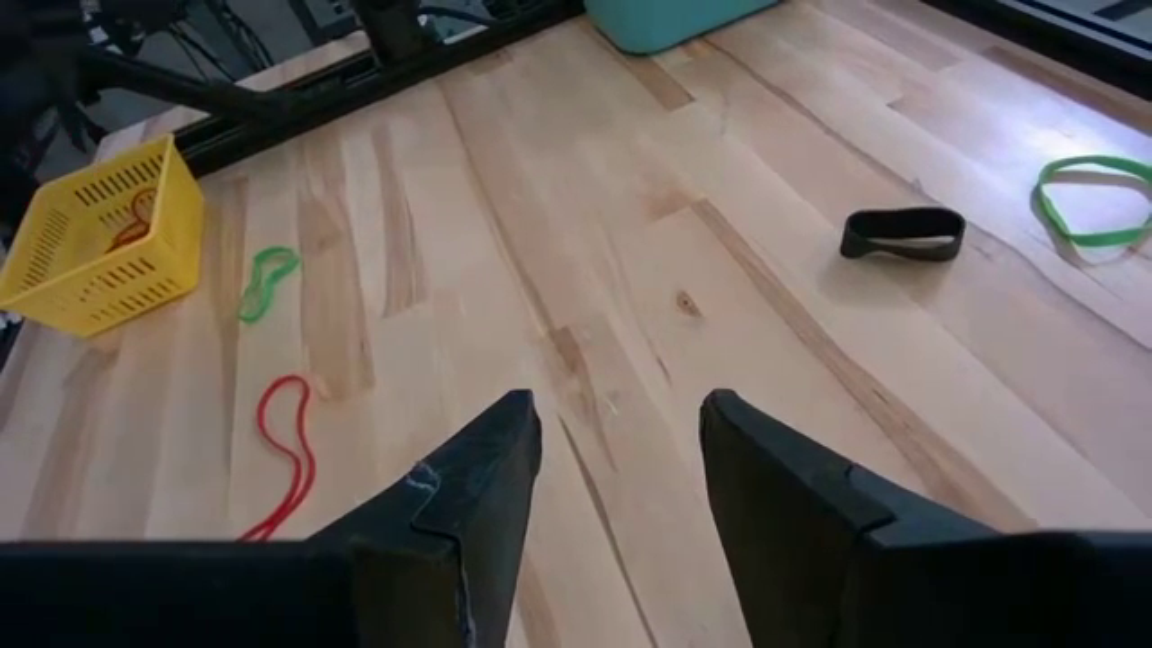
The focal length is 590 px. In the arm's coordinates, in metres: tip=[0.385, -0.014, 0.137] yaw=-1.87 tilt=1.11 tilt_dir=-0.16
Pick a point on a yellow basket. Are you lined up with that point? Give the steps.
Yellow basket: at (85, 279)
Spot straight below the gripper: (706, 624)
Error right in the picture ~ -0.363 m
Error up in the picture ~ 0.213 m
Picture right, in the arm's axes = (cos(yaw), sin(yaw)) = (cos(-1.87), sin(-1.87)) = (-0.295, -0.956)
Picture up, in the arm's axes = (-sin(yaw), cos(yaw)) = (0.956, -0.295)
Move = error right * picture right + error up * picture up = -0.363 * (-0.295, -0.956) + 0.213 * (0.956, -0.295) = (0.311, 0.284) m
Goal = tip + move = (0.385, -0.014) + (0.311, 0.284) = (0.696, 0.270) m
Distance to move = sqrt(0.311**2 + 0.284**2) = 0.421 m
Lined up (within 0.02 m)? 0.421 >= 0.02, so no
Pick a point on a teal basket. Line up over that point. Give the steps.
Teal basket: at (645, 26)
Spot straight below the gripper: (706, 624)
Error right in the picture ~ 0.020 m, ignoring height (the point only appears left of the landing spot because of the viewpoint)
Error up in the picture ~ 0.409 m
Picture right, in the arm's axes = (cos(yaw), sin(yaw)) = (cos(-1.87), sin(-1.87)) = (-0.295, -0.956)
Picture up, in the arm's axes = (-sin(yaw), cos(yaw)) = (0.956, -0.295)
Move = error right * picture right + error up * picture up = 0.020 * (-0.295, -0.956) + 0.409 * (0.956, -0.295) = (0.385, -0.140) m
Goal = tip + move = (0.385, -0.014) + (0.385, -0.140) = (0.770, -0.154) m
Distance to move = sqrt(0.385**2 + (-0.140)**2) = 0.410 m
Lined up already (within 0.02 m)? 0.410 >= 0.02, so no
